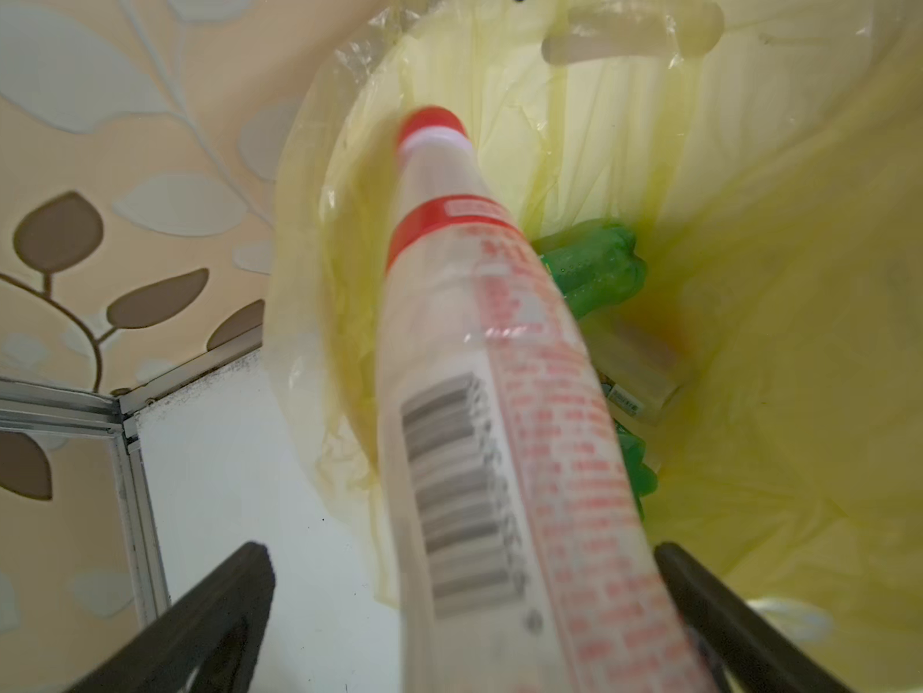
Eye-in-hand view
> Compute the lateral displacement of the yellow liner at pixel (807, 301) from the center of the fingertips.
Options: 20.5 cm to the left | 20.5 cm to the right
20.5 cm to the right
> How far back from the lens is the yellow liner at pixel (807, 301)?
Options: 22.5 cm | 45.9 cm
22.5 cm
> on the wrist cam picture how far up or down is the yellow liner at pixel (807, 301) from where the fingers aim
0.9 cm up
